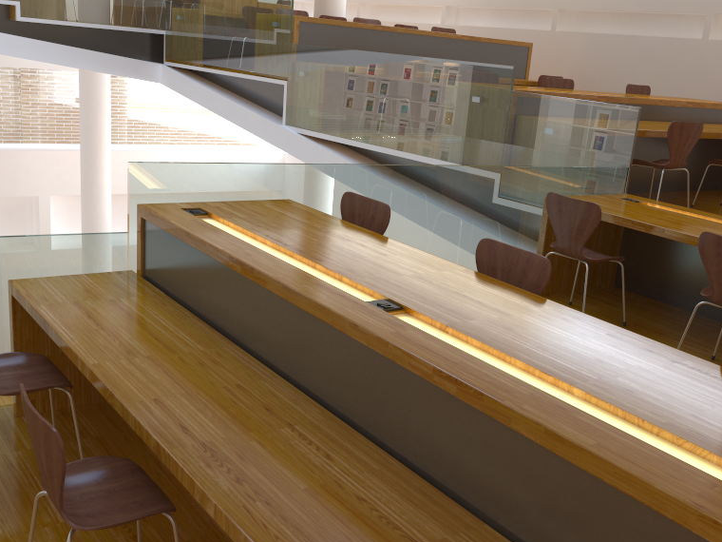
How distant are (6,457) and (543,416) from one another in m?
2.37

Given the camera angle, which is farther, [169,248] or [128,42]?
[128,42]

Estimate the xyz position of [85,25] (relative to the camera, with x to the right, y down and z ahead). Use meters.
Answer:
(-3.01, -2.69, 9.54)

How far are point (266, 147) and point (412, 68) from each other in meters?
9.89

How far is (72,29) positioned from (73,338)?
769cm

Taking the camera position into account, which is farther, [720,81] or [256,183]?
[720,81]

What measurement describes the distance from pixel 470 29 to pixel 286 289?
9896mm

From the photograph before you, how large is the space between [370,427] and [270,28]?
6654 millimetres

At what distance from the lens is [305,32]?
323 inches

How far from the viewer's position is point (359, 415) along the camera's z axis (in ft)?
7.98

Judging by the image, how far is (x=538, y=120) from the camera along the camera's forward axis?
5.90 meters

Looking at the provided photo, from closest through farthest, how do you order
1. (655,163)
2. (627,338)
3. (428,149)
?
(627,338) < (655,163) < (428,149)

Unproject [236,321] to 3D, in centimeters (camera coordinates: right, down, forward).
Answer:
(-45, 18, 306)

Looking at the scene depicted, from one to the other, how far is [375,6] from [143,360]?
1212cm

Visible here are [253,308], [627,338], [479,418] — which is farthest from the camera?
[253,308]

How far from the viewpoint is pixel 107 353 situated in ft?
9.40

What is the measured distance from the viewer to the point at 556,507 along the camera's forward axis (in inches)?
71.1

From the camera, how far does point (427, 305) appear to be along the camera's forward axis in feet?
8.55

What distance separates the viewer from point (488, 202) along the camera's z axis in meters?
4.85

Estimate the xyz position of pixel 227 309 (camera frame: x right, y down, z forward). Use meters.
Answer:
(-0.49, 0.14, 3.11)

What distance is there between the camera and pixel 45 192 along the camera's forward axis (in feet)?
46.4

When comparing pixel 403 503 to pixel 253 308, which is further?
pixel 253 308

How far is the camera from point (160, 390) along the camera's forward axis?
2601 millimetres
